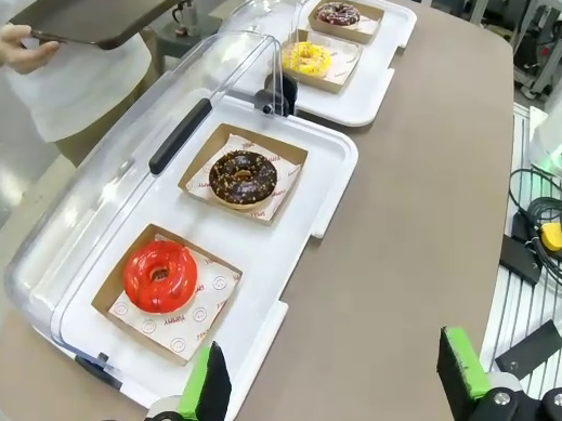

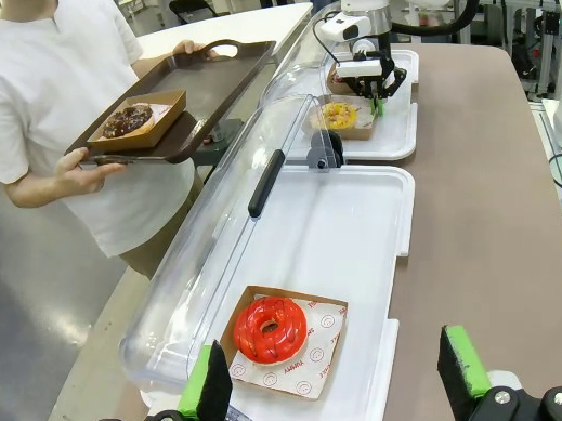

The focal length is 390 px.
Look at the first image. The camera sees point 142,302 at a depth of 43 centimeters.
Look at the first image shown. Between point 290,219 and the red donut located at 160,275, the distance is 19 centimeters.
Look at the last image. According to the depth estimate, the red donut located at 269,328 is 47 centimeters from the camera.
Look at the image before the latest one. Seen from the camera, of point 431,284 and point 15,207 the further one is point 15,207.
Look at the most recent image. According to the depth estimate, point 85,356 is 159 centimeters from the camera.
